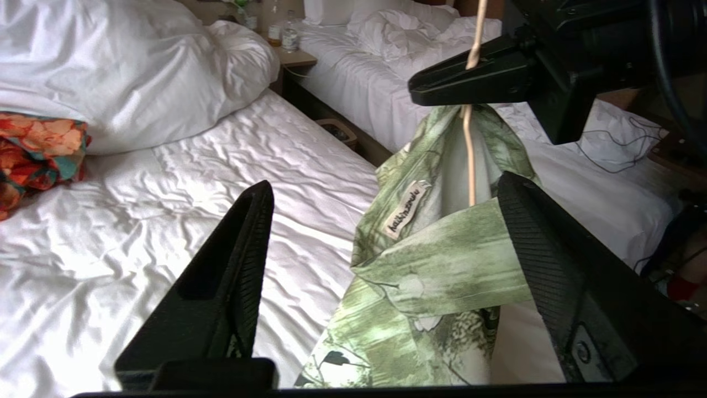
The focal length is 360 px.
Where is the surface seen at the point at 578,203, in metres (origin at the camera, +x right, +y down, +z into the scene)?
(0.698, 0.001, 1.097)

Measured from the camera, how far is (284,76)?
6.235ft

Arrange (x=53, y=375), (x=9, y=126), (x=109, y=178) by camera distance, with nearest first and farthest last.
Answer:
(x=53, y=375) < (x=9, y=126) < (x=109, y=178)

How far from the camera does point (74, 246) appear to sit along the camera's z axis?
60.1cm

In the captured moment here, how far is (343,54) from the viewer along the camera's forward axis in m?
1.662

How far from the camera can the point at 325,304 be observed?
23.54 inches

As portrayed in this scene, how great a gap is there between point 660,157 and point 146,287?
1.203 metres

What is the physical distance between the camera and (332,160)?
93.7 centimetres

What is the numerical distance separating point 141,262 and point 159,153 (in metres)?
0.342

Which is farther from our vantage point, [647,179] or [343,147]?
[647,179]

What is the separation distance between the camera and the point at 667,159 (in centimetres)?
90.5

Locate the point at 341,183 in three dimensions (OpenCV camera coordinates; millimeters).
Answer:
(-30, -47, 858)

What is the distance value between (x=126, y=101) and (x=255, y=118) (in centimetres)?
33.5

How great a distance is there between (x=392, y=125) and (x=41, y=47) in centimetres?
109.4

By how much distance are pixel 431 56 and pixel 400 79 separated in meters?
0.151

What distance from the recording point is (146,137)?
824mm

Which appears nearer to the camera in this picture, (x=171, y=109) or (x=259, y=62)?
(x=171, y=109)

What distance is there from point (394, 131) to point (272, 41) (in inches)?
33.74

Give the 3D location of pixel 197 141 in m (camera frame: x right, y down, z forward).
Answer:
(-0.400, -0.159, 0.905)

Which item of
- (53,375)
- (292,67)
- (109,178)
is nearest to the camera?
(53,375)

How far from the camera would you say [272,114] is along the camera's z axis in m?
1.071

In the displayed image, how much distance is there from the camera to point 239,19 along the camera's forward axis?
181.3cm

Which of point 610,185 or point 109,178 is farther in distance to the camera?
point 610,185
